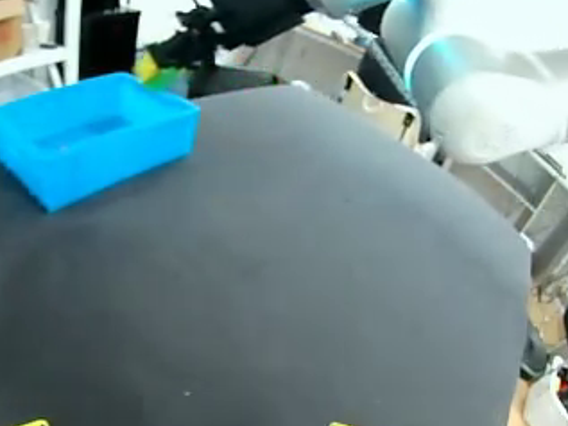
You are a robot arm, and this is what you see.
Estimate the distance that separates the point at (307, 27) and the point at (185, 43). Give it in centimetres. Leave out the unit. 245.0
How far away from the viewer does the point at (185, 43) sit, in centimetres? Leave out the unit. 32.6
Between the point at (307, 27) and the point at (461, 349), which is nearer the lens? point at (461, 349)
